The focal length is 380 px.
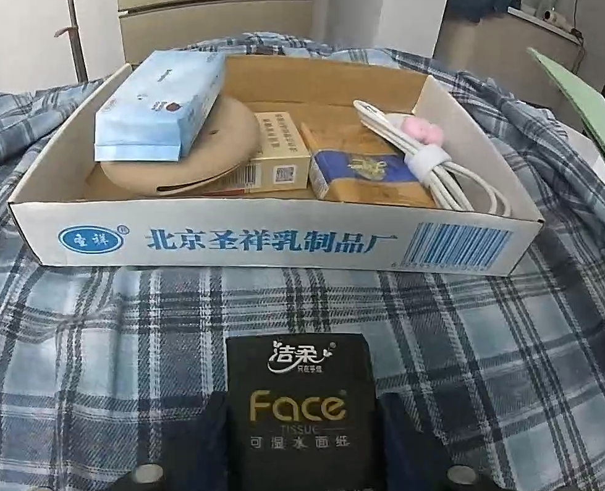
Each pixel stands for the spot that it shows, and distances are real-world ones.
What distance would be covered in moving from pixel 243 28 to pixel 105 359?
102.7 cm

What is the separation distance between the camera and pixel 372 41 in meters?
1.159

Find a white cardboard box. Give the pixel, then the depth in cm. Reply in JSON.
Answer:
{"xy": [275, 243], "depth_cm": 15.3}

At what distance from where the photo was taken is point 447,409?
127 millimetres

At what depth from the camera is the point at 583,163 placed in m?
0.232

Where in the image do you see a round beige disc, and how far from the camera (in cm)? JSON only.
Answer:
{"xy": [194, 159], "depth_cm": 16.0}

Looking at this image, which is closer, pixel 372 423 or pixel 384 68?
pixel 372 423

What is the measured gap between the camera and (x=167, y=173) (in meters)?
0.155

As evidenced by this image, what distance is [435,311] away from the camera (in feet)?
0.525

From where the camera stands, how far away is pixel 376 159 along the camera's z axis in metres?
0.205

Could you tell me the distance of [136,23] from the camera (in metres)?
0.809

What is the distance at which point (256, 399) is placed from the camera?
4.15 inches

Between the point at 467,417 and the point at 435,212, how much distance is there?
3.20 inches

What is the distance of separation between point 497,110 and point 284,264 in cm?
24.0

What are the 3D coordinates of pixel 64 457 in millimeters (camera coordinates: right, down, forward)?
(-84, 70, 97)

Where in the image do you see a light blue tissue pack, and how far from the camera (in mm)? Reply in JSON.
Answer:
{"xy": [157, 110], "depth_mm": 141}

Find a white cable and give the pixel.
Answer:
(435,165)

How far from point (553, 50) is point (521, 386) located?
171.8cm

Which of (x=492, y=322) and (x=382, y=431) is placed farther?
(x=492, y=322)

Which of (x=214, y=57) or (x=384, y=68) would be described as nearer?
(x=214, y=57)

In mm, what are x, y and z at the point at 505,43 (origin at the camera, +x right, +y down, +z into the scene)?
(764, -816, 1169)
